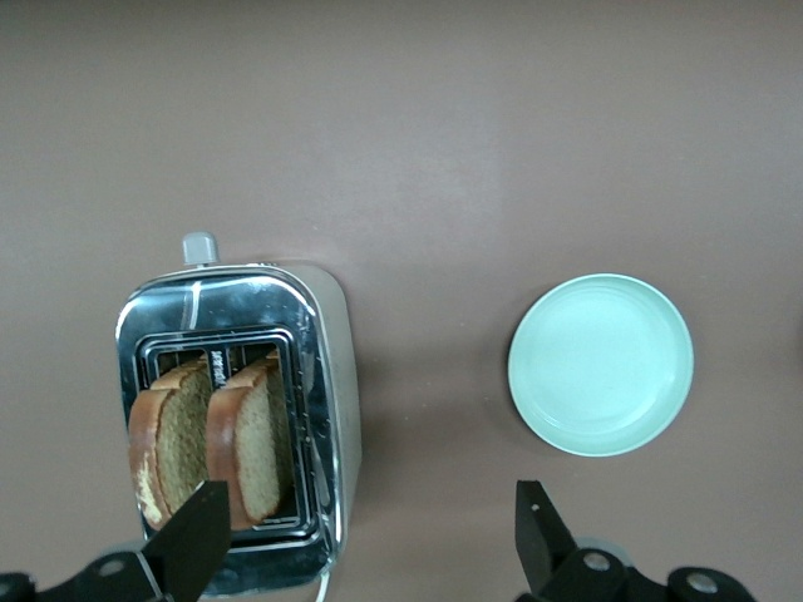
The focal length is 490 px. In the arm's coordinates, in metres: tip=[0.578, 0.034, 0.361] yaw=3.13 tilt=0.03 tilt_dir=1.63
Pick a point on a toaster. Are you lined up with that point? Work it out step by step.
Toaster: pixel (232, 314)
Spot straight below the gripper: (395, 323)
Gap right in the picture ≈ -0.111 m
Gap up in the picture ≈ 0.037 m
Picture right, in the arm's axes = (cos(yaw), sin(yaw)) = (cos(3.13), sin(3.13)) = (-1.000, 0.012)
Picture up, in the arm's axes = (-sin(yaw), cos(yaw)) = (-0.012, -1.000)
Move = gap right * picture right + gap up * picture up = -0.111 * (-1.000, 0.012) + 0.037 * (-0.012, -1.000) = (0.111, -0.038) m
Target = tip + move = (0.578, 0.034) + (0.111, -0.038) = (0.689, -0.004) m
Length of the move = sqrt(0.111^2 + (-0.038)^2) = 0.117 m
Lined up (within 0.02 m)? 0.117 >= 0.02, so no
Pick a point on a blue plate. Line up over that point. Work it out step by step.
Blue plate: pixel (600, 364)
Spot straight below the gripper: (395, 323)
Gap right in the picture ≈ 0.224 m
Gap up in the picture ≈ -0.050 m
Picture right, in the arm's axes = (cos(yaw), sin(yaw)) = (cos(3.13), sin(3.13)) = (-1.000, 0.012)
Picture up, in the arm's axes = (-sin(yaw), cos(yaw)) = (-0.012, -1.000)
Move = gap right * picture right + gap up * picture up = 0.224 * (-1.000, 0.012) + (-0.050) * (-0.012, -1.000) = (-0.223, 0.053) m
Target = tip + move = (0.578, 0.034) + (-0.223, 0.053) = (0.355, 0.087) m
Length of the move = sqrt((-0.223)^2 + 0.053^2) = 0.229 m
Lined up to begin with (within 0.02 m)? 0.229 >= 0.02, so no
